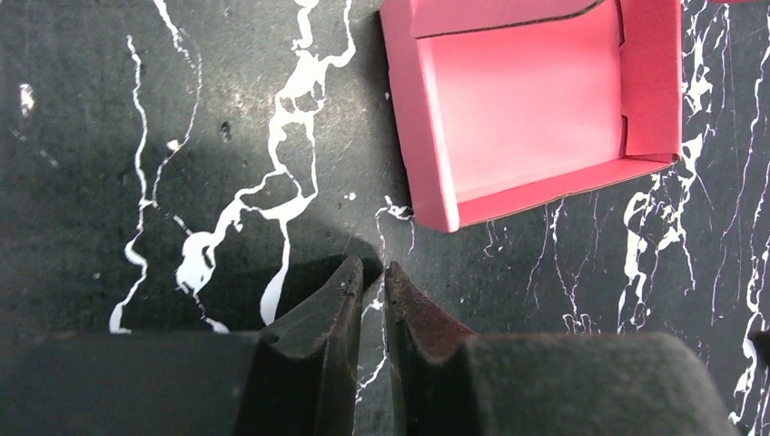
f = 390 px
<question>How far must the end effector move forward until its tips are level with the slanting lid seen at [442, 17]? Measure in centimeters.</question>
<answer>Something like 3.2 cm.</answer>
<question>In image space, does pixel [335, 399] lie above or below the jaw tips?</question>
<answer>Pixel [335, 399] appears below the jaw tips in the image.</answer>
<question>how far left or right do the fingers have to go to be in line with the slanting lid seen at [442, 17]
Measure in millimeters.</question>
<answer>I'd say 21 mm to the right.</answer>
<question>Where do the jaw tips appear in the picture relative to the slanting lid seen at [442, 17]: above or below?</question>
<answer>The jaw tips appear below the slanting lid seen at [442, 17] in the picture.</answer>
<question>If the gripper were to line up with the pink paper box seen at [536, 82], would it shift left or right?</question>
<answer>Right, that's it.</answer>
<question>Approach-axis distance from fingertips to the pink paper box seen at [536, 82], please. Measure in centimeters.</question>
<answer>About 7.4 cm along the axis.</answer>
